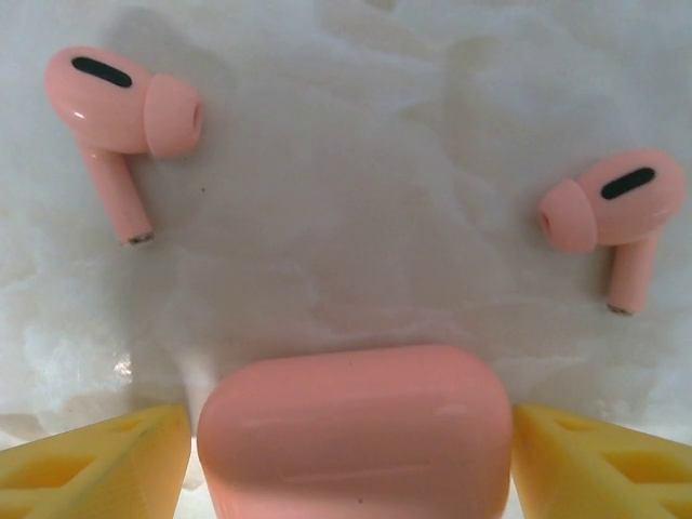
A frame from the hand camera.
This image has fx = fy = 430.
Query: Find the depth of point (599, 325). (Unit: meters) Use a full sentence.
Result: Relative to the camera, point (599, 325) sits at a depth of 0.089 m.
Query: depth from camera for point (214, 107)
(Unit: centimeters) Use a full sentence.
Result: Seen from the camera, point (214, 107) lies at a depth of 7.5 cm.
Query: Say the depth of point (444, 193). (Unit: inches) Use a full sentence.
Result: From where the picture was taken, point (444, 193) is about 3.2 in away.
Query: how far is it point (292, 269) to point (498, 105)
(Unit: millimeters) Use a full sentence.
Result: Point (498, 105) lies at a distance from point (292, 269) of about 49 mm.
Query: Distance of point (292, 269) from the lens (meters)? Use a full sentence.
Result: The camera sees point (292, 269) at a depth of 0.085 m.
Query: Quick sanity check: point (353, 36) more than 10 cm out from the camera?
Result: Nope
